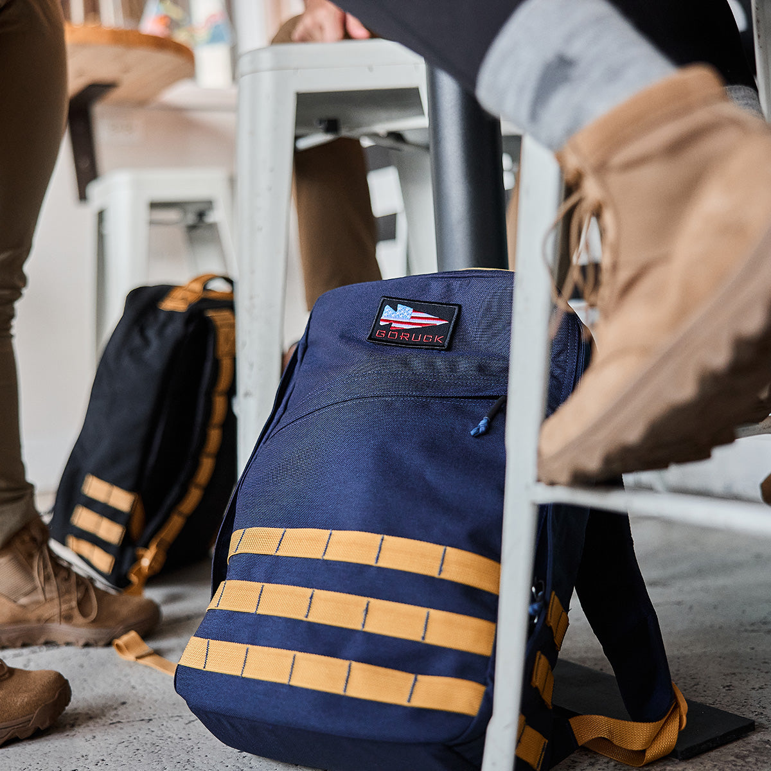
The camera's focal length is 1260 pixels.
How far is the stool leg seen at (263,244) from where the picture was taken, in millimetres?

1563 millimetres

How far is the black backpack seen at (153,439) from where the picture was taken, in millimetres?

1775 millimetres

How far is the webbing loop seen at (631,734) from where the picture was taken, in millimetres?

1219 millimetres

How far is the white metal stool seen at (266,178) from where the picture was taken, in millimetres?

1551 millimetres

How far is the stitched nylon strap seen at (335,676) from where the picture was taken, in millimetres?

1150 millimetres

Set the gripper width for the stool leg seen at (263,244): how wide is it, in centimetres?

6.1 centimetres

